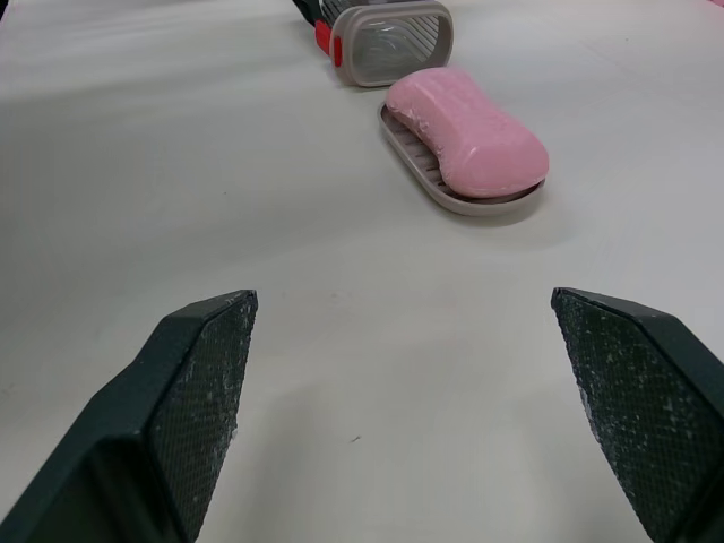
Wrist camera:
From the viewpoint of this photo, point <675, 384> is 6 centimeters away.
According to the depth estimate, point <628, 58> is 31 centimeters from the camera.
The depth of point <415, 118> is 22 centimeters.
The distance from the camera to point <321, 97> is 27 centimeters.
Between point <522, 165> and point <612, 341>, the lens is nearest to point <612, 341>.
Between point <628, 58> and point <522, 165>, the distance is 20 centimeters.
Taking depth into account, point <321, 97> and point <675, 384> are 25 centimeters apart.
